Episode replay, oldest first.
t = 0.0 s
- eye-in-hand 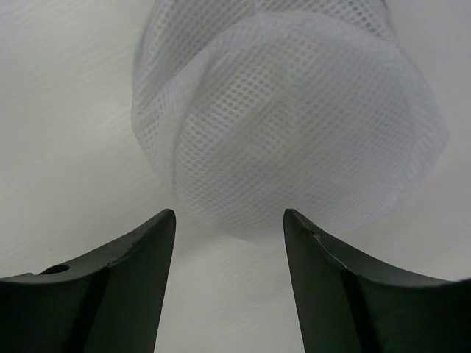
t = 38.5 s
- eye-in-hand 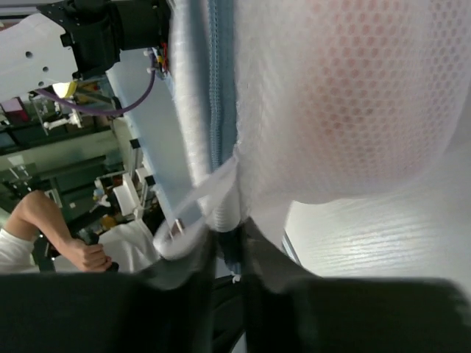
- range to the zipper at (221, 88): 10.3 cm
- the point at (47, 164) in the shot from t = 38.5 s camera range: 527.3 cm
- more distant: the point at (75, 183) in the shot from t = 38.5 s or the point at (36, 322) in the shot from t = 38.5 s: The point at (75, 183) in the shot from t = 38.5 s
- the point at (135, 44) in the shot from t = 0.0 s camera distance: 20.1 cm
